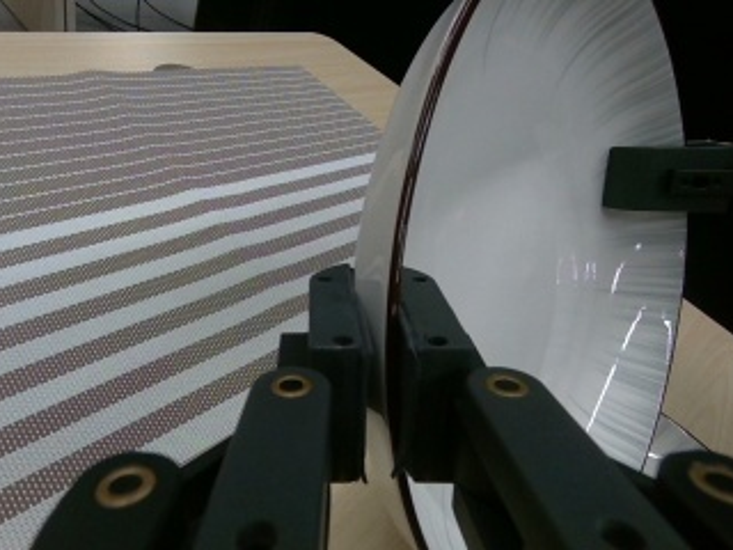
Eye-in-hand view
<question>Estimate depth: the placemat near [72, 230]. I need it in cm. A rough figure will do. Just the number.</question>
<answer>26</answer>
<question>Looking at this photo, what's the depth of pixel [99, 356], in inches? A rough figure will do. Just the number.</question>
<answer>8</answer>
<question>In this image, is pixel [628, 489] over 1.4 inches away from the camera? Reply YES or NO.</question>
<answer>YES</answer>
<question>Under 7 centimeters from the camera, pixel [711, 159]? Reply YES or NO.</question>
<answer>NO</answer>
